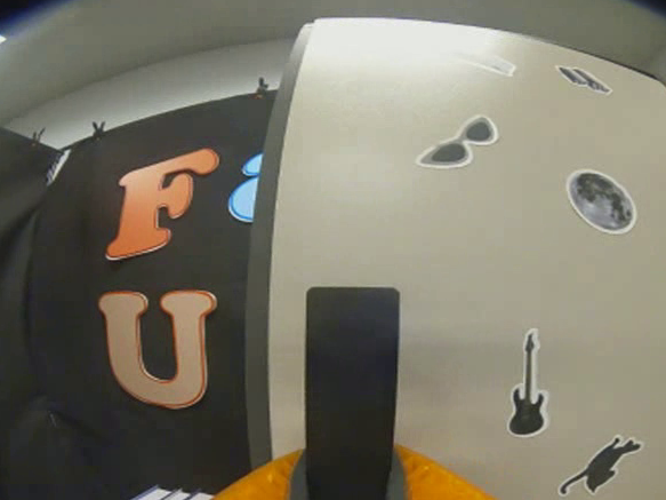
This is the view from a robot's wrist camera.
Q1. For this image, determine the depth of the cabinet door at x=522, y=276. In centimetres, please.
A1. Maybe 17.7 cm.

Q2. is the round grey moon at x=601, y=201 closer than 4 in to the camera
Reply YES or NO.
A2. NO

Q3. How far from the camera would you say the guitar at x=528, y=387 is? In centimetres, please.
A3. It's 16.1 cm away.

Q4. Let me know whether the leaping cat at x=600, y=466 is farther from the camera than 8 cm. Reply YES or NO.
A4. YES

